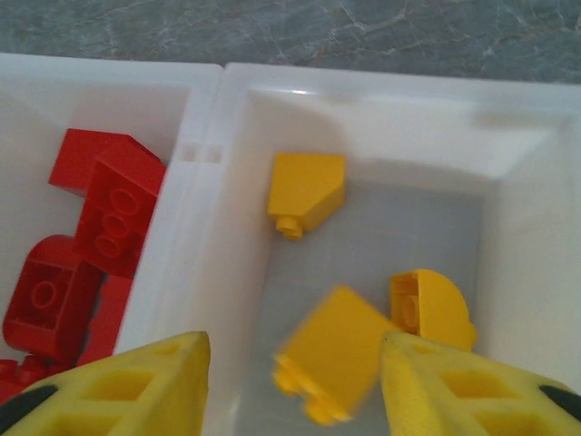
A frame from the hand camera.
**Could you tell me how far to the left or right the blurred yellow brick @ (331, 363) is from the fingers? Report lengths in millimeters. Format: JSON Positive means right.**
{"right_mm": 13}

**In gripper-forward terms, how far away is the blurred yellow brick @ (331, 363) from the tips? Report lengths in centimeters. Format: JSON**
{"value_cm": 2.4}

